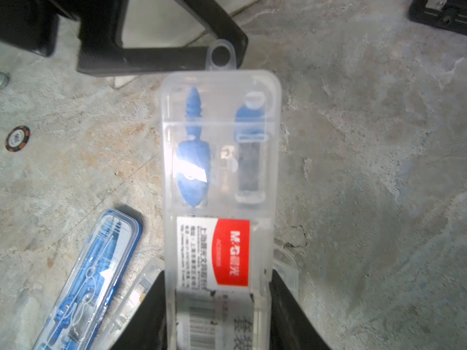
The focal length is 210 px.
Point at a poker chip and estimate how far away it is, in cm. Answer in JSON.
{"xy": [17, 138], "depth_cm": 30.4}
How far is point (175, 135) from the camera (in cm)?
6.4
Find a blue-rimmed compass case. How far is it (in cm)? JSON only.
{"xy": [68, 332], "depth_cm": 19.6}
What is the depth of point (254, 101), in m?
0.061
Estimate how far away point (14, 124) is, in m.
0.315
